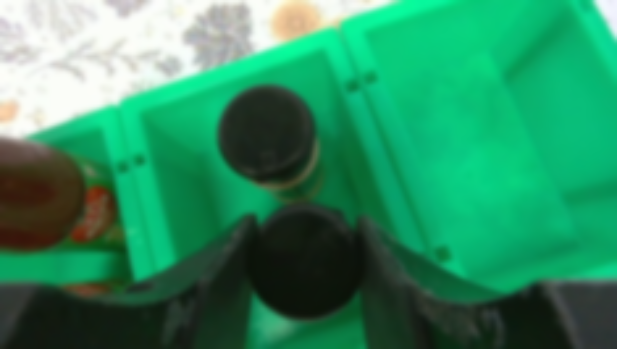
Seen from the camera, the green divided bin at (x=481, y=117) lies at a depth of 24.3 cm.
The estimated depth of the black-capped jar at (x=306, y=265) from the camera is 12.1 cm.
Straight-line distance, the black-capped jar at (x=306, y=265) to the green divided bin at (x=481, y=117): 18.4 cm.
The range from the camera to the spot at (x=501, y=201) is 23.1 cm.
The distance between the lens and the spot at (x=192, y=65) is 27.2 cm.
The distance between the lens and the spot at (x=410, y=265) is 9.0 cm.
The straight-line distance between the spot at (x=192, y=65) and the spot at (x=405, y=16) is 16.7 cm.
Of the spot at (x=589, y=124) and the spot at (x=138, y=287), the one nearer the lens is the spot at (x=138, y=287).
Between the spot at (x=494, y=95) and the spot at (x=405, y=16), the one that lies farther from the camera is the spot at (x=494, y=95).
